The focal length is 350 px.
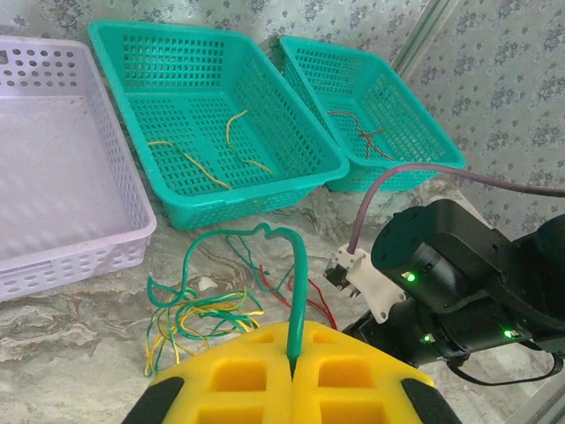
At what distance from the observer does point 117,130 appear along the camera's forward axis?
39.6 cm

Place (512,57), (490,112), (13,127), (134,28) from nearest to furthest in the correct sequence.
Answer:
(13,127) → (134,28) → (512,57) → (490,112)

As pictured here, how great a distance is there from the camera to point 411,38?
81.9cm

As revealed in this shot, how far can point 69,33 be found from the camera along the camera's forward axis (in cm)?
50.1

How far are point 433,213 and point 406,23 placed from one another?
0.723m

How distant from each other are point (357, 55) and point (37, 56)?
57.7 centimetres

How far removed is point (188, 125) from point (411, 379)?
21.98 inches

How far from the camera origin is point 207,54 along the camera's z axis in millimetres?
593

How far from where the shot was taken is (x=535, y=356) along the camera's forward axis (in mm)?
514

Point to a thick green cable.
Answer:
[298,283]

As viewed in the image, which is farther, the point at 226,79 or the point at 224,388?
the point at 226,79

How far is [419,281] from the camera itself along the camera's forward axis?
23.2cm

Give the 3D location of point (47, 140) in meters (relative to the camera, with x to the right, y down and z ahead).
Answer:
(-0.315, -0.094, 0.451)

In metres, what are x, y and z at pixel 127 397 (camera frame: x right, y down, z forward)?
(-0.146, 0.168, 0.313)

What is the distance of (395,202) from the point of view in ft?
2.067

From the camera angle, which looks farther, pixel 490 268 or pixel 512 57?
pixel 512 57

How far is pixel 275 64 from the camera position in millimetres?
686

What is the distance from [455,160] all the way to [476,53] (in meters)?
0.303
